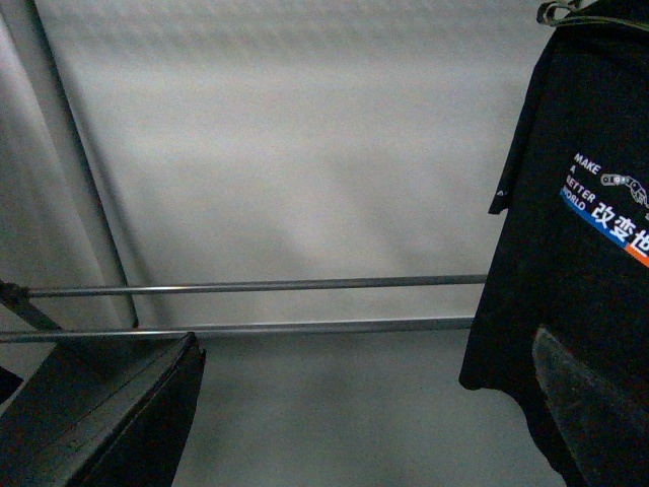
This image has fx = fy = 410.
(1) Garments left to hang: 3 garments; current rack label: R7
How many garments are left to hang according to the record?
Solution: According to the record, 3 garments are left to hang.
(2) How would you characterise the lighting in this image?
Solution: Dim and uneven
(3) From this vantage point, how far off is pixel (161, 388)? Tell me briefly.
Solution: Pixel (161, 388) sits about 3 inches away.
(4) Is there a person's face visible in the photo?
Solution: No, there is no person's face visible in the photo.
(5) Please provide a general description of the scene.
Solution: A black garment with printed lettering hangs at the right side of the view, in front of a plain, pale backdrop. Two horizontal metal bars run across the scene, and the dark fingers of a gripper are visible towards the lower corners.
